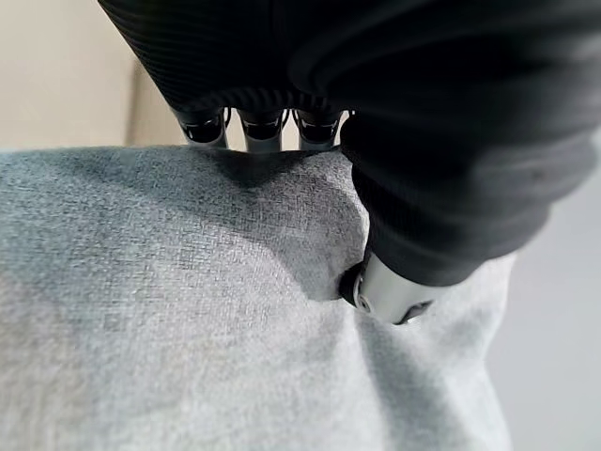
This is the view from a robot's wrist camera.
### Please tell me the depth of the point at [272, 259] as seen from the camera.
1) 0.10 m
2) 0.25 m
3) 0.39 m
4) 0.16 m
1

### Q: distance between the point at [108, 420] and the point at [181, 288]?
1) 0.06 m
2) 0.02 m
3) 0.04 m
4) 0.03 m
3

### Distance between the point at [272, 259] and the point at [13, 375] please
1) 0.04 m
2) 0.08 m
2

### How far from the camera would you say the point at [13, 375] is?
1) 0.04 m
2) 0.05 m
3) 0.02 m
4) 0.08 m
4

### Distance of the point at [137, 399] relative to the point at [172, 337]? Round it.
0.02 m

